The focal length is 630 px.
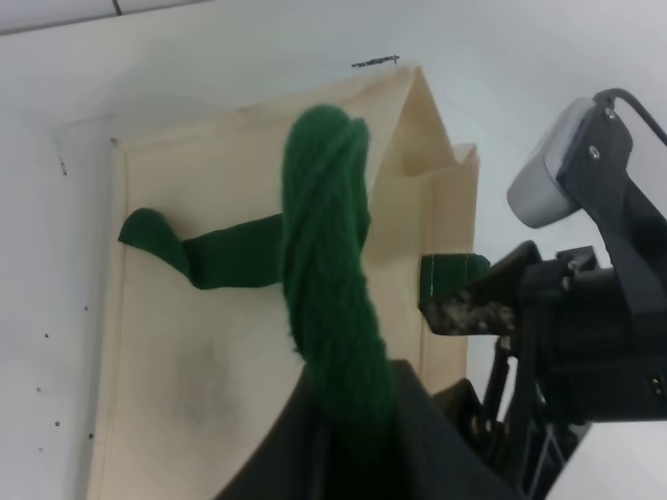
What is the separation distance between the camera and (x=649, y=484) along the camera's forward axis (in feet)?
1.48

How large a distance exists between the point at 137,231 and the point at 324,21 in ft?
0.73

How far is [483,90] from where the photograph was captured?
0.50 metres

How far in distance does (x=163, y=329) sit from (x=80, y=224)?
10.4 cm

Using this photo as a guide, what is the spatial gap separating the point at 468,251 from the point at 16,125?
35.5cm

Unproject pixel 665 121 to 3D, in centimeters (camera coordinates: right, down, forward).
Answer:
(25.7, -9.7, 49.6)

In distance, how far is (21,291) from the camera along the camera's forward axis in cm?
46.4

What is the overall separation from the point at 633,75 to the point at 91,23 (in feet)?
1.40

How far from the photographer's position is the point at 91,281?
467 millimetres

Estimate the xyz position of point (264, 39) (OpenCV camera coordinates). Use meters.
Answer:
(-0.054, -0.164, 0.504)

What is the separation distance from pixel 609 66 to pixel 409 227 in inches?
8.51

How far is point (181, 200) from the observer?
46.6 centimetres

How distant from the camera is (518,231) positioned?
0.48m

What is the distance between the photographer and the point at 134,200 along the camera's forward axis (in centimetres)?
47.3

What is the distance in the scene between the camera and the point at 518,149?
0.49 meters

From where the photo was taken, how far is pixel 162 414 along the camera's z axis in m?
0.44

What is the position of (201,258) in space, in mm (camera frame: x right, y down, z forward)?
(-90, 8, 434)

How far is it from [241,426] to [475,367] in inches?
6.76
